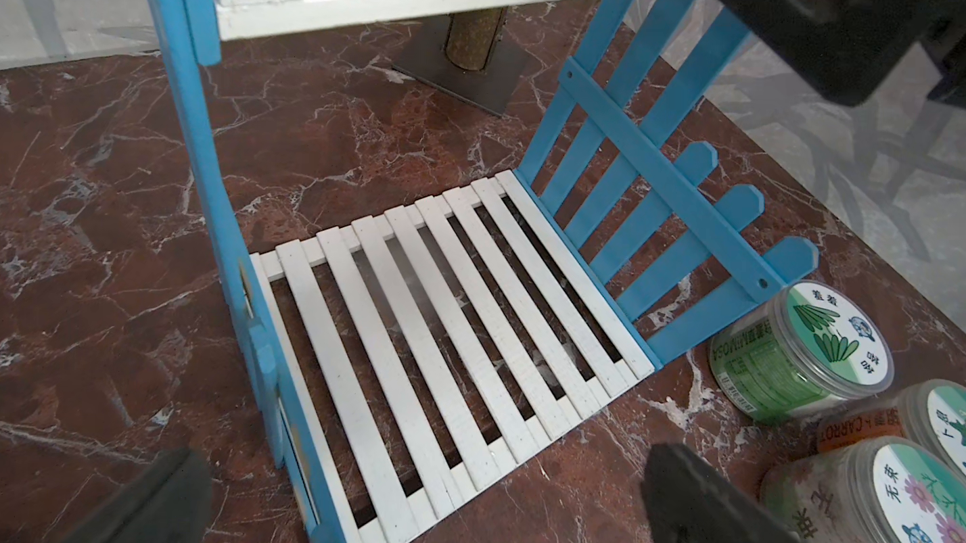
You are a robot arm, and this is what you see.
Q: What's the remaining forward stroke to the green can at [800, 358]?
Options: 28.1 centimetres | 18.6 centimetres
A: 18.6 centimetres
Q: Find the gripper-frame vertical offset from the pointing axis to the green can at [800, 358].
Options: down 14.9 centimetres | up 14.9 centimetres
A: down 14.9 centimetres
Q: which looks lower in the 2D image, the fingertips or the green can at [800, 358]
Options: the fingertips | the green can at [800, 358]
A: the fingertips
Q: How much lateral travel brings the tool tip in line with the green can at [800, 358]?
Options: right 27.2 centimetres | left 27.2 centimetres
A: right 27.2 centimetres
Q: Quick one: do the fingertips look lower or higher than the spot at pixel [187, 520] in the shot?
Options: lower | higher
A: higher
